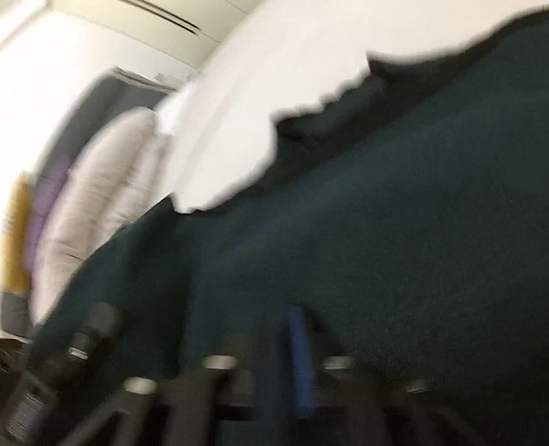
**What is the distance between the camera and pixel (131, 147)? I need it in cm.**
78.3 cm

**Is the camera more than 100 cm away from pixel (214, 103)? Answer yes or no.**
no

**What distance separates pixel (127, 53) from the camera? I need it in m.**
1.732 m

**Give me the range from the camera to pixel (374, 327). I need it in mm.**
104 mm

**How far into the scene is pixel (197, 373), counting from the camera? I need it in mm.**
69 mm

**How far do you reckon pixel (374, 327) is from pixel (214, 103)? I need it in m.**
0.692 m

